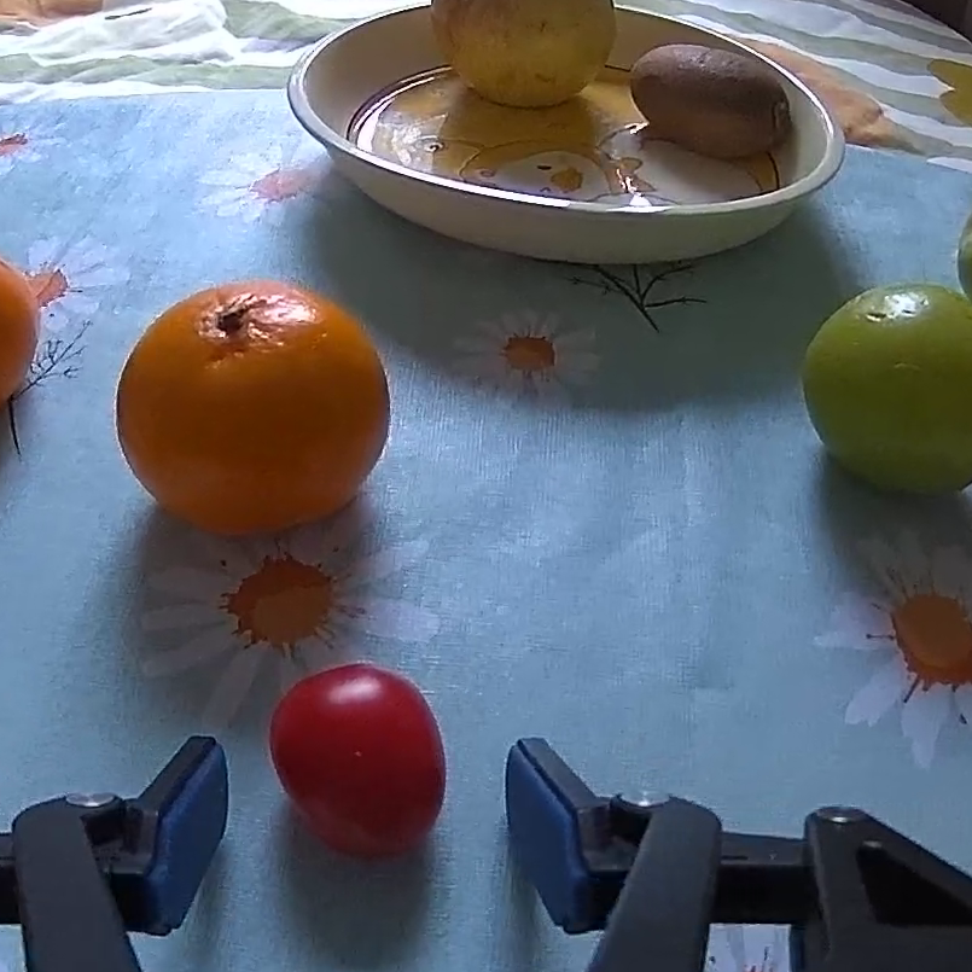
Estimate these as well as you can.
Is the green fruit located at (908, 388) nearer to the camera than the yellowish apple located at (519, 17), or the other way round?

The green fruit

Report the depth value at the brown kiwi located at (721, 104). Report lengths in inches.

10.9 inches

